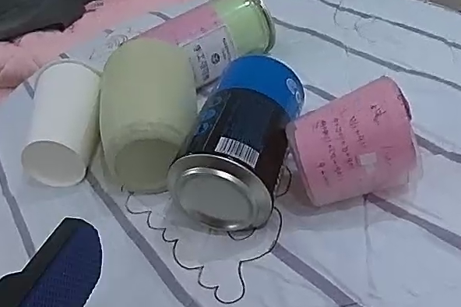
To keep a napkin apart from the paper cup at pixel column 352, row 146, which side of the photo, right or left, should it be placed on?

left

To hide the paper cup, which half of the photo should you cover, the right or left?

right

